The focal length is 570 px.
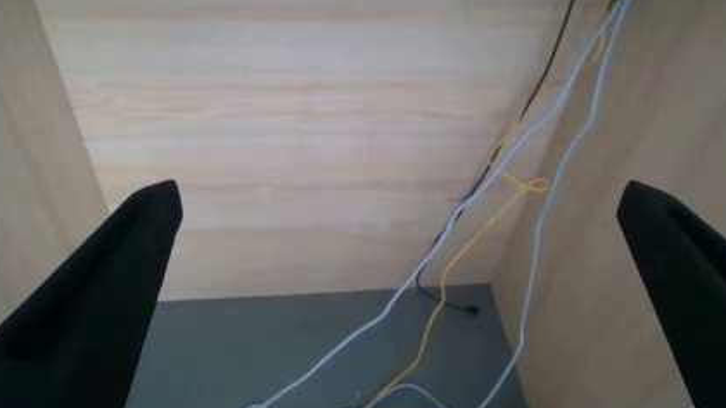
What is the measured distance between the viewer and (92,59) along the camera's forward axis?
77.8 cm

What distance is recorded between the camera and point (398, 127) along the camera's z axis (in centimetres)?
92.6

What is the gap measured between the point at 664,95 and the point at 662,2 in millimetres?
111

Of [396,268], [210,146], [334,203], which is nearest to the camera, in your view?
[210,146]

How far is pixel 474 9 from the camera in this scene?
805 mm

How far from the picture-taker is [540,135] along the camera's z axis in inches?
37.66

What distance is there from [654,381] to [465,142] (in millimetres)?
437

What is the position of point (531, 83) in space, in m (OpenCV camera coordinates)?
(0.250, -0.175, 0.895)

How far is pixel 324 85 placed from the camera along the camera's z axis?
2.809 feet

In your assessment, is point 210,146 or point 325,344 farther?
point 325,344

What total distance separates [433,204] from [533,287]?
234 mm

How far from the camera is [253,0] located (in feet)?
2.479

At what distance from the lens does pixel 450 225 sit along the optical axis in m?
1.097

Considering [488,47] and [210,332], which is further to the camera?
[210,332]

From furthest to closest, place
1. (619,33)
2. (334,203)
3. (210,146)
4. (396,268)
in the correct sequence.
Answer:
(396,268) > (334,203) > (210,146) > (619,33)

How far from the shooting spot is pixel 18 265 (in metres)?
0.636

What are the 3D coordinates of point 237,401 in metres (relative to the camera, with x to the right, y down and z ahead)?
(-0.223, 0.355, 1.035)

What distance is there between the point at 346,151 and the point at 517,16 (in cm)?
32.0

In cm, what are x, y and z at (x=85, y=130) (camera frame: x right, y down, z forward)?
(-39.7, -10.2, 85.0)

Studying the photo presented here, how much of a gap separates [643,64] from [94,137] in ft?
2.475

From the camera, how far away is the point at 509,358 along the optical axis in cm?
114.3

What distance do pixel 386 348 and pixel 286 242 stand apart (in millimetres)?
281

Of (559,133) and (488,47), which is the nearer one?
(488,47)
